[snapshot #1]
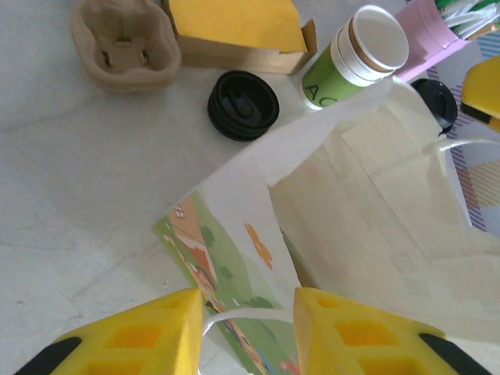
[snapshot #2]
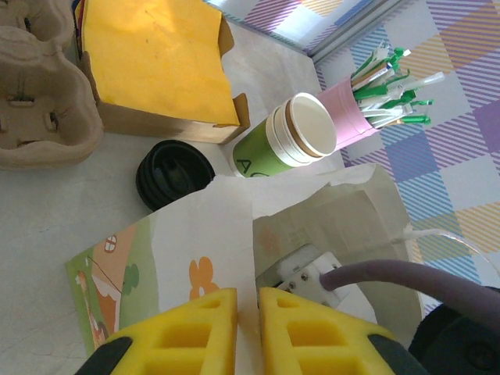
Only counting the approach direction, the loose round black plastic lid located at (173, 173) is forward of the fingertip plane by 10.6 inches.
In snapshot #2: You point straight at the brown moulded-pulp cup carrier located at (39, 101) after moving 8.0 inches to the left and 0.7 inches up.
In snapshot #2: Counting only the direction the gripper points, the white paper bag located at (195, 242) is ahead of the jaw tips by 1.5 inches.
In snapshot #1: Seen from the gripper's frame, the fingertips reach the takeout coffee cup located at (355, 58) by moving 5.3 inches to the right, 2.0 inches up and 13.1 inches forward.
